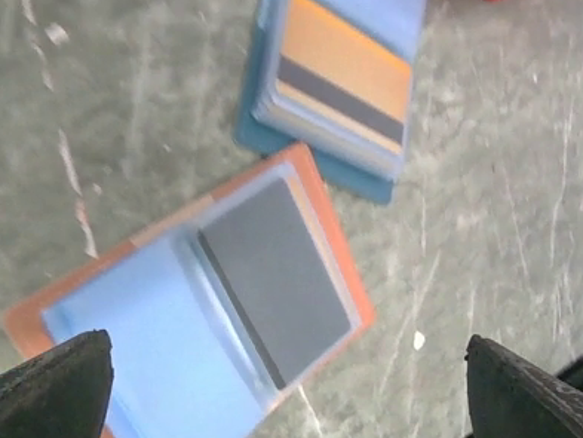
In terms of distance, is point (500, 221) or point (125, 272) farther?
point (500, 221)

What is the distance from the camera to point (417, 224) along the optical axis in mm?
373

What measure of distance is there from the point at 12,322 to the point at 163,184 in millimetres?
83

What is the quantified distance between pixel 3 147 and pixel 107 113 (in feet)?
0.14

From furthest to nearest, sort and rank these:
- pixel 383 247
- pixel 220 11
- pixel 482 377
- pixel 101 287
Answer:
pixel 383 247, pixel 220 11, pixel 101 287, pixel 482 377

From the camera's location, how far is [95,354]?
0.14m

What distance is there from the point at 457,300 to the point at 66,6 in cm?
26.8

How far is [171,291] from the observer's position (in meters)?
0.26

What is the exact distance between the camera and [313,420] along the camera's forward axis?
12.52 inches

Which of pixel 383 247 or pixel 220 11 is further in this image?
pixel 383 247

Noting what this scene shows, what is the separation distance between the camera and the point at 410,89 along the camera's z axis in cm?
35.7

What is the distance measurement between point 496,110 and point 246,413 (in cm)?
26.7

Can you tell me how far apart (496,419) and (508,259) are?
1.064 feet

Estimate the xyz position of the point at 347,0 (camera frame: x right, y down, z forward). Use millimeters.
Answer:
(29, -111, 336)

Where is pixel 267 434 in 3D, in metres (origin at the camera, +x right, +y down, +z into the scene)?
(-0.011, 0.104, 0.301)

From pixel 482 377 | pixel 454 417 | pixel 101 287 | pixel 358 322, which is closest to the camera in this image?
pixel 482 377

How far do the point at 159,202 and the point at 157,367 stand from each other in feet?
0.23

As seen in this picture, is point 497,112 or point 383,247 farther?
point 497,112

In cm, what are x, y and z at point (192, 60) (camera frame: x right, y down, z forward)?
(-4.4, -7.0, 29.2)

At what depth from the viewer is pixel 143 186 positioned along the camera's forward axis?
27.3 cm

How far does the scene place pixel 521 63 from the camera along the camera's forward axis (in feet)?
1.48

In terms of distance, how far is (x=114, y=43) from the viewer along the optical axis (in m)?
0.27

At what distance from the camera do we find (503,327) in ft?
1.37
